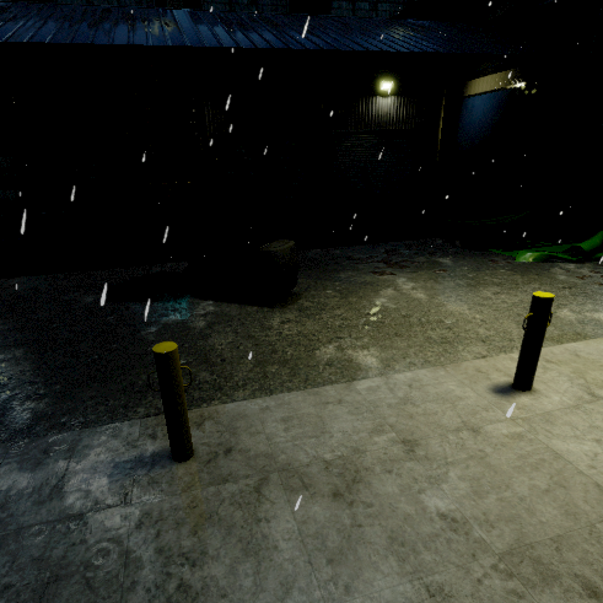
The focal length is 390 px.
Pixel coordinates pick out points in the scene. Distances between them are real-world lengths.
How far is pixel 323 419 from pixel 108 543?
233cm

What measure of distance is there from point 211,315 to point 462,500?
5656mm

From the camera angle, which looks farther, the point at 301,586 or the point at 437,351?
the point at 437,351

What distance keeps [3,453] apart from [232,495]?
98.5 inches

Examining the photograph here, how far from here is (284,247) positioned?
7920 mm

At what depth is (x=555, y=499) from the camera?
3.28 meters

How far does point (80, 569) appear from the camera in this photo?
8.62 feet

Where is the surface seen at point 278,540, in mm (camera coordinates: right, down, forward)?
(-182, 1829, 2870)

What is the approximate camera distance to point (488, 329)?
6897 mm

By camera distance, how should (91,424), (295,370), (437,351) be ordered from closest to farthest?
(91,424) < (295,370) < (437,351)

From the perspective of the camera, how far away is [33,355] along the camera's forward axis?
6.15m

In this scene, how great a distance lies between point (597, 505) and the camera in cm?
322

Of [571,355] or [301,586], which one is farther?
[571,355]

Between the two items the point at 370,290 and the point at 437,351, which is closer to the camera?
the point at 437,351

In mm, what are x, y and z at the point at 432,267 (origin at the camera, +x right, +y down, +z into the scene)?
(3486, -871, 10836)

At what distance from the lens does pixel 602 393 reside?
15.6 ft

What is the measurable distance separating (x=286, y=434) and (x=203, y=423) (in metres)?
0.95

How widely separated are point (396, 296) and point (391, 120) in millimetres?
13531

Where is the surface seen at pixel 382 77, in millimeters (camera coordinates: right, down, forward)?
(3534, -9854, 18410)

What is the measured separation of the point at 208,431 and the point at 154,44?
10.6 metres

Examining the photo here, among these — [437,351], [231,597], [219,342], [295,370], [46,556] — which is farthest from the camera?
[219,342]

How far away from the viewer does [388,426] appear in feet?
13.7

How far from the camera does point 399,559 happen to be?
2.75 metres
